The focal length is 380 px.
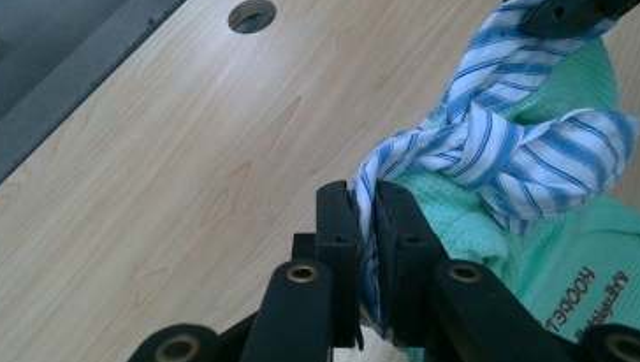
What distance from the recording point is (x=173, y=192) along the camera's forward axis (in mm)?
298

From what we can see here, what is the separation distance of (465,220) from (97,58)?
1394 mm

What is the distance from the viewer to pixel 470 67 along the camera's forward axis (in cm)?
10.1

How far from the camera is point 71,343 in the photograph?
25.6 centimetres

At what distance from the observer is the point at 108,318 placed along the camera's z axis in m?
0.26

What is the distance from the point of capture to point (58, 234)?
0.974 ft

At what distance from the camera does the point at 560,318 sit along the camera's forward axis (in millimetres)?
199

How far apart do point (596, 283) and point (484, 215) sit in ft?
0.49

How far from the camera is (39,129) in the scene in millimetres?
1117

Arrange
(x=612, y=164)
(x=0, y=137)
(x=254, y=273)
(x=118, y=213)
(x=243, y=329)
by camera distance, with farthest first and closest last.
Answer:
(x=0, y=137), (x=118, y=213), (x=254, y=273), (x=612, y=164), (x=243, y=329)

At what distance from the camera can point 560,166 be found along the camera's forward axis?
0.10 metres

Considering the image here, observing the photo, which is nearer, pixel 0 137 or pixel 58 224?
pixel 58 224

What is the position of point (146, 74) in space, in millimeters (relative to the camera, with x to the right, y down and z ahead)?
(-163, -100, 362)

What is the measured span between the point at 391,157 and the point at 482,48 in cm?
3.9

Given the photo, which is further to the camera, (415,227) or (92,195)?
(92,195)

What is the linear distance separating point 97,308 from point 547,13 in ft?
1.00

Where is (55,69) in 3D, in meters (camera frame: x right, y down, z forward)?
(-0.846, -0.357, 1.222)

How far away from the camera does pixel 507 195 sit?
0.330ft

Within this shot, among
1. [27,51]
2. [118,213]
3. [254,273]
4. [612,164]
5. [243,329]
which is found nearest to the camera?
[243,329]

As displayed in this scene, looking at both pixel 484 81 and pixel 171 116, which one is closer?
pixel 484 81

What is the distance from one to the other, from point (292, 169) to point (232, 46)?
0.15 metres

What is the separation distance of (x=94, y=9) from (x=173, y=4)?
0.994ft

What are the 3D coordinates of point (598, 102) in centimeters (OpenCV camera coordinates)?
(8.3, -2.3, 11.3)
